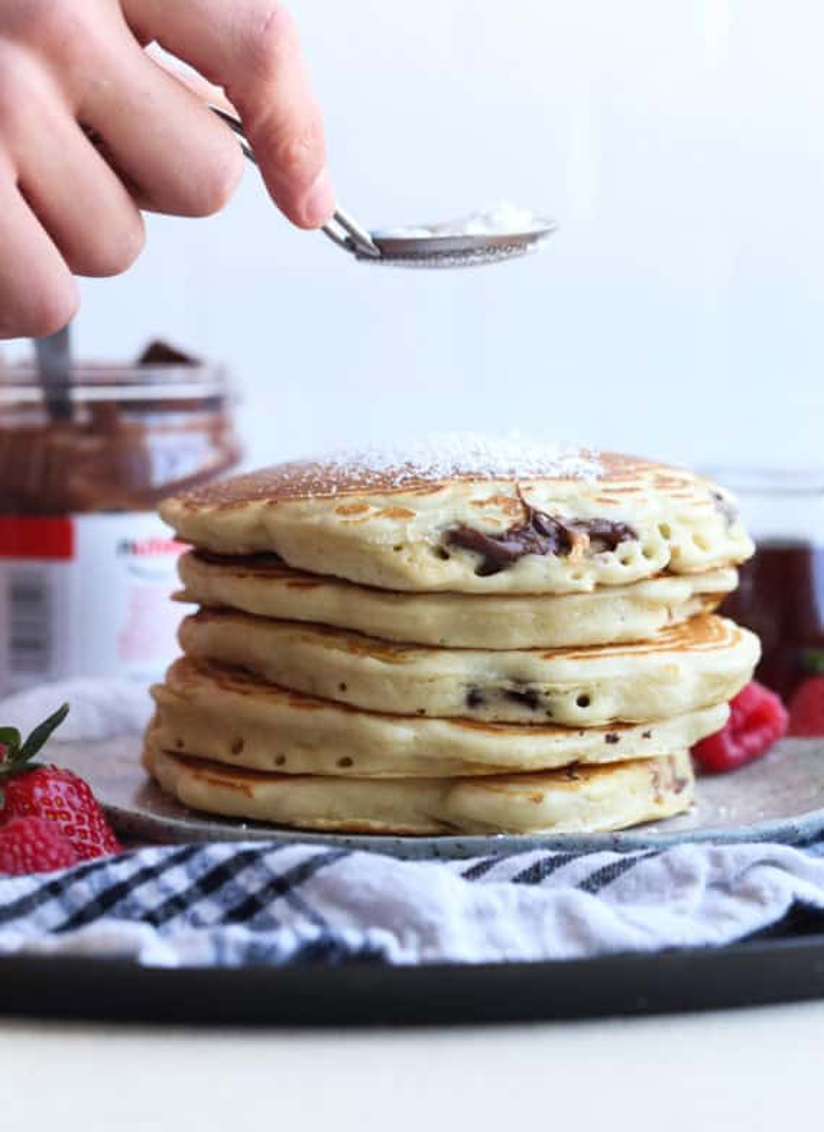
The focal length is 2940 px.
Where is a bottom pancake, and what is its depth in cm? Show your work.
Location: (434, 797)
Edges: (152, 775), (690, 801)
Size in the image = √((690 - 152)² + (801 - 775)²) = 539 px
Real size ≈ 10.3 cm
Distance from the camera = focal length · real size / size in the image = 2940 · 10.3 / 539 = 56.2 cm
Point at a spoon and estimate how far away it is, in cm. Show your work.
Location: (425, 236)
Edges: (211, 109), (535, 250)
Size in the image = √((535 - 211)² + (250 - 109)²) = 353 px
Real size ≈ 7.4 cm
Distance from the camera = focal length · real size / size in the image = 2940 · 7.4 / 353 = 61.6 cm
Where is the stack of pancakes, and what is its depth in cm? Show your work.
Location: (453, 639)
Edges: (171, 670), (752, 635)
Size in the image = √((752 - 171)² + (670 - 635)²) = 582 px
Real size ≈ 11.1 cm
Distance from the camera = focal length · real size / size in the image = 2940 · 11.1 / 582 = 56.1 cm
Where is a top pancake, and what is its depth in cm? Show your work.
Location: (473, 516)
Edges: (161, 512), (746, 534)
Size in the image = √((746 - 161)² + (534 - 512)²) = 585 px
Real size ≈ 11.1 cm
Distance from the camera = focal length · real size / size in the image = 2940 · 11.1 / 585 = 55.8 cm
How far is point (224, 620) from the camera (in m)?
0.587
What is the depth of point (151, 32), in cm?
54.9
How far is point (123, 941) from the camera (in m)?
0.471
